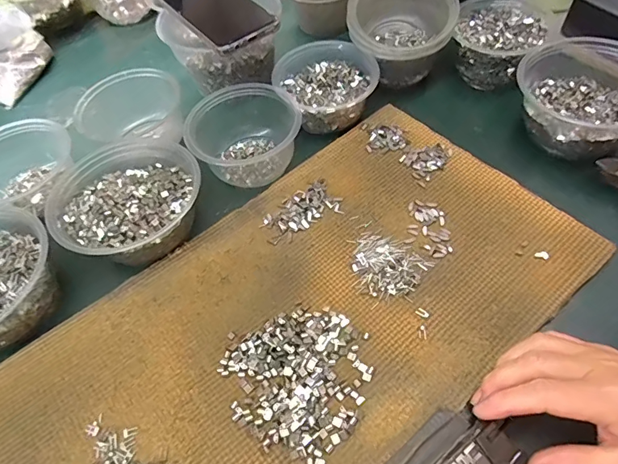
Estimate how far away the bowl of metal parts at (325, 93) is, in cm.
49.5
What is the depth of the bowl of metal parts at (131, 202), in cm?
42.2
